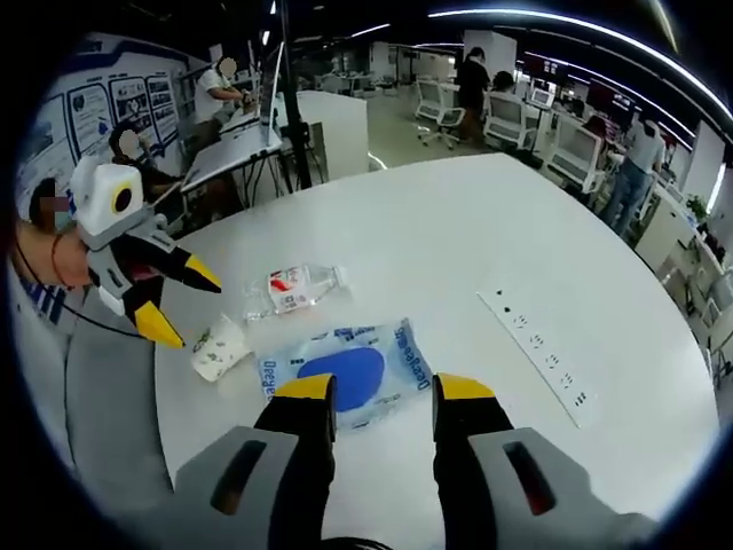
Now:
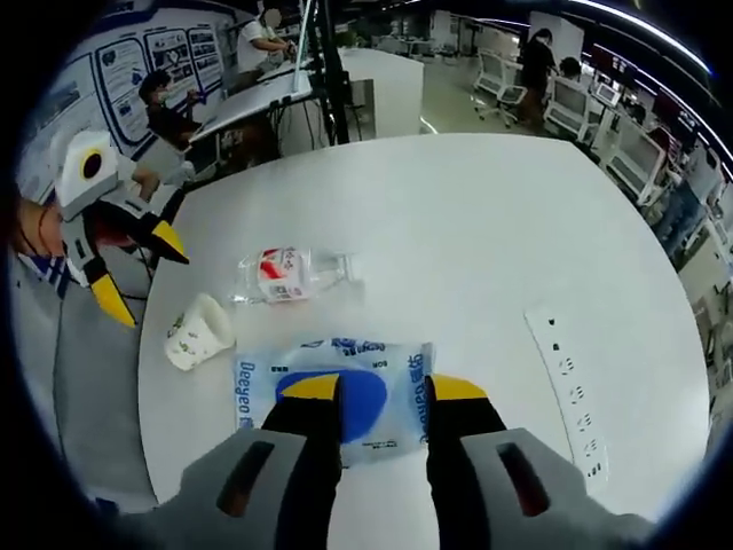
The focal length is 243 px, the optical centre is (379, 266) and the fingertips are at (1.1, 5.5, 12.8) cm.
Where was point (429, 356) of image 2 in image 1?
[408, 327]
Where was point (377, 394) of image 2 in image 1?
[376, 362]
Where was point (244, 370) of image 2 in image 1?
[267, 368]
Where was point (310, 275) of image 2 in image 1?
[311, 285]
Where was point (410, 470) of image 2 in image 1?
[412, 421]
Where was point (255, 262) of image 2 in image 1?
[265, 283]
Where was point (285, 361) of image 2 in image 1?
[301, 354]
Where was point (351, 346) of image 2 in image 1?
[349, 333]
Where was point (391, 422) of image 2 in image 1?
[391, 380]
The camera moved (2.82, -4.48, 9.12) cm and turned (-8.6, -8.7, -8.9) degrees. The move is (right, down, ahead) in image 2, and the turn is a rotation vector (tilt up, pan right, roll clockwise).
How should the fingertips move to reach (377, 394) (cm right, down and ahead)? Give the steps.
Same point in image 1: (376, 362)
Lens distortion: too large to triangulate
Estimated depth ≈ 20.5 cm
Right of the camera ≈ -0.2 cm
Down from the camera ≈ 12.0 cm
From the fingertips = (right, down, depth) − fingertips = (-0.2, 12.0, 20.5) − (1.1, 5.5, 12.8) = (-1.3, 6.5, 7.7) cm
Is that point where the fingertips would close? no
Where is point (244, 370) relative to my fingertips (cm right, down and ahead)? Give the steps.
Same point in image 1: (267, 368)
Lens distortion: too large to triangulate
Estimated depth ≈ 21.3 cm
Right of the camera ≈ -14.5 cm
Down from the camera ≈ 11.2 cm
From the fingertips = (right, down, depth) − fingertips = (-14.5, 11.2, 21.3) − (1.1, 5.5, 12.8) = (-15.6, 5.7, 8.5) cm
Is that point where the fingertips would close? no
